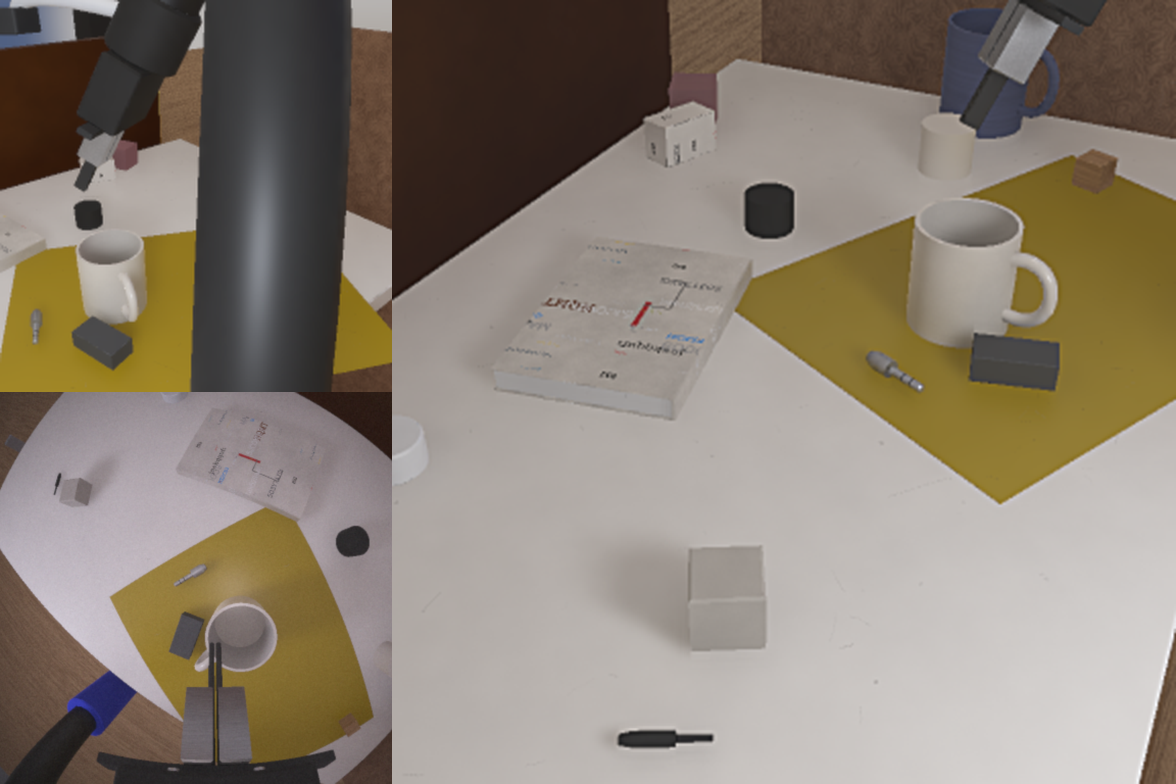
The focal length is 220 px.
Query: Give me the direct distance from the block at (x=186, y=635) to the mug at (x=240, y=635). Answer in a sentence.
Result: The distance separating the block at (x=186, y=635) and the mug at (x=240, y=635) is roughly 7.5 cm.
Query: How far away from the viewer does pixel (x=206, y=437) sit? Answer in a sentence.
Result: The image puts pixel (x=206, y=437) at a depth of 28.2 cm.
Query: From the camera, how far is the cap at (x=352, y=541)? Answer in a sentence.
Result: The depth of the cap at (x=352, y=541) is 24.3 cm.
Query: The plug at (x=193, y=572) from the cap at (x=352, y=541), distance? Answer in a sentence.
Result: The straight-line distance between the plug at (x=193, y=572) and the cap at (x=352, y=541) is 22.4 cm.
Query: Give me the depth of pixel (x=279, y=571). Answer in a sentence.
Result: In this image, the depth of pixel (x=279, y=571) is roughly 29.3 cm.
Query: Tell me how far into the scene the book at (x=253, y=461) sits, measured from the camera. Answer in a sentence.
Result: By my estimate, the book at (x=253, y=461) is 27.3 cm from the camera.
